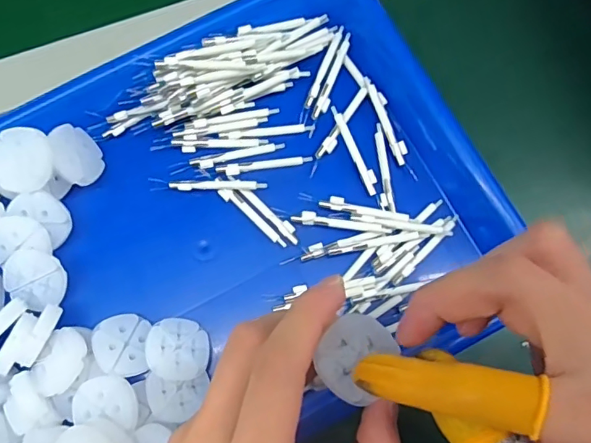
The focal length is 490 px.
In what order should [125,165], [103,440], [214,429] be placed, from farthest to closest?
[125,165] → [103,440] → [214,429]

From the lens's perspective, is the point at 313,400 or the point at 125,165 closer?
the point at 313,400

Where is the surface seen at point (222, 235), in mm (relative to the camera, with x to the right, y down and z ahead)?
(-46, 9, 300)

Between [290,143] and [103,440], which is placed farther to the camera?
[290,143]

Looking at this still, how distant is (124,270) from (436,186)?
0.198 metres

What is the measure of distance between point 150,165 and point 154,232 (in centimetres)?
4.3

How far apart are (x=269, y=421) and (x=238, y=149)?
195mm

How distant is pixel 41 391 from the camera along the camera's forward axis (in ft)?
0.795

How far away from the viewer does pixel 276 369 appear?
0.159m

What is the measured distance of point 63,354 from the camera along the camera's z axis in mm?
254

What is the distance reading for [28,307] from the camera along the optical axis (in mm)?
268

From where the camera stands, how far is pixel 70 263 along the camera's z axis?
0.283m

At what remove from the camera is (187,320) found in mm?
278

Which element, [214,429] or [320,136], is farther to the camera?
[320,136]

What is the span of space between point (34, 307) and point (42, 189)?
68mm

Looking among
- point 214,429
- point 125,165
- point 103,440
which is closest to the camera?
point 214,429

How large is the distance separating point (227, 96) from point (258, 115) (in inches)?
0.90

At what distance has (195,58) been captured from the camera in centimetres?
30.4

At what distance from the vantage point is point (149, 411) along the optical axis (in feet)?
0.830

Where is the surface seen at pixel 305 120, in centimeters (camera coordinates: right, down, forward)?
(0.4, -6.3, 32.6)

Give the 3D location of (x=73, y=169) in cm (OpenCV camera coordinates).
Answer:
(-13.0, -3.0, 28.3)

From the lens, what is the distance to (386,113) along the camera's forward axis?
0.329 meters

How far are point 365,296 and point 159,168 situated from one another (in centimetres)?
14.8
